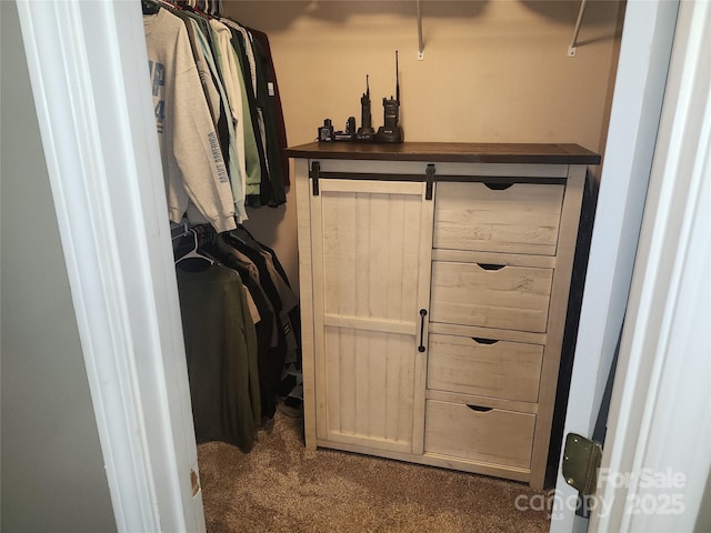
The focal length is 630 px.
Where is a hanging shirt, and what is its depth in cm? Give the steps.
Pixel: (186, 127)
Endpoints: (159, 11), (219, 231)
Apparent size = √((219 − 159)² + (231 − 11)²) = 228 px
True size ≈ 67.9 cm
Depth = focal length × true size ÷ apparent size = 630 × 67.9 ÷ 228 = 187.6 cm
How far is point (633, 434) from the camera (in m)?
1.000
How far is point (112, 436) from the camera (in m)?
1.125
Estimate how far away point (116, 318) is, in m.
1.085
